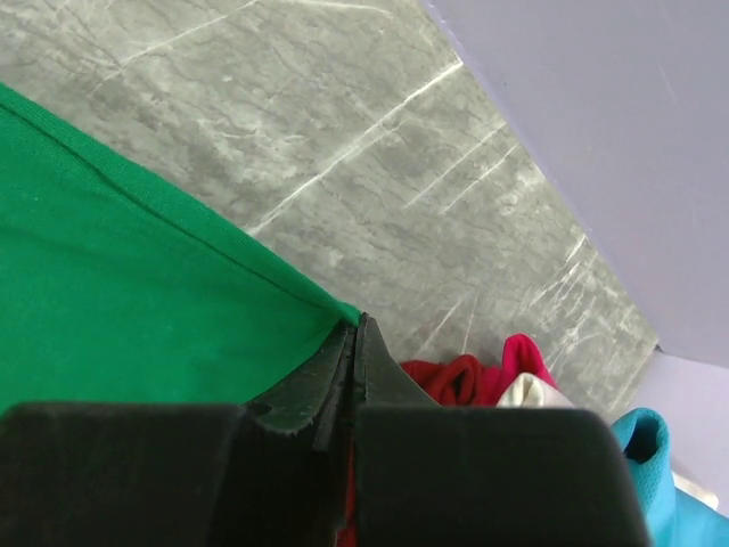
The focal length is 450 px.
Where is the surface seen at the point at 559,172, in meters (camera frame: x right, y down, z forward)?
(0.122, -0.065, 0.292)

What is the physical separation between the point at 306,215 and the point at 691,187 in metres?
0.212

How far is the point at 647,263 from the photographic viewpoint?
12.89 inches

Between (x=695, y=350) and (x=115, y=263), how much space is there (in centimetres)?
45.7

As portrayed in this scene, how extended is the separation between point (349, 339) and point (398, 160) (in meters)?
0.136

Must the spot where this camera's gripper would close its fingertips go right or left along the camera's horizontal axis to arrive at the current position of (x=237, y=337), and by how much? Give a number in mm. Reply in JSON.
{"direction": "left", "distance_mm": 56}

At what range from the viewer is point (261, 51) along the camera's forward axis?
7.37 inches

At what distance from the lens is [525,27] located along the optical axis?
21.5 cm

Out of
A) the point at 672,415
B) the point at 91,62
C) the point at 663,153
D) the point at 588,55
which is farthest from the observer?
the point at 672,415

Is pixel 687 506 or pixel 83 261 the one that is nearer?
pixel 83 261

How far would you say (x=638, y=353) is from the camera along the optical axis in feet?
1.290

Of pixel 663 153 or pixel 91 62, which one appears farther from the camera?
pixel 663 153

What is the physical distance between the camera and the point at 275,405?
7.7 cm

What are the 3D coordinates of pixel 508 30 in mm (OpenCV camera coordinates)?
(67, -120, 221)

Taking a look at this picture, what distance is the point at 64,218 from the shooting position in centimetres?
16.4

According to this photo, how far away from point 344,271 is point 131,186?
99mm

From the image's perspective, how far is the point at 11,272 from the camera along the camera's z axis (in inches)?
6.36

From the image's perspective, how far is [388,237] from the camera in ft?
0.766

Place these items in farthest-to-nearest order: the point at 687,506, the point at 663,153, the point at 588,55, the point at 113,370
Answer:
the point at 687,506, the point at 663,153, the point at 588,55, the point at 113,370

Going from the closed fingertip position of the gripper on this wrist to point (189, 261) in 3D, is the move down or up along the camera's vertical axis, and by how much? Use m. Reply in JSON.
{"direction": "up", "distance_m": 0.023}

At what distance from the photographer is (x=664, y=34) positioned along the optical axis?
18.4 cm

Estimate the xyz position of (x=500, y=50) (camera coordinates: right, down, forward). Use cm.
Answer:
(6.7, -11.6, 23.5)

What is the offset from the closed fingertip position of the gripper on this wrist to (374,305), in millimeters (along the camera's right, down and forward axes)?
(6, 0, 84)

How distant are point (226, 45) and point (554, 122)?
183 mm

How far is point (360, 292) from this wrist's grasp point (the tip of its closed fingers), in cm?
7.9

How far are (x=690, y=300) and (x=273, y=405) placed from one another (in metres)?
0.368

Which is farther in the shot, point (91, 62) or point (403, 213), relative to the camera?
point (403, 213)
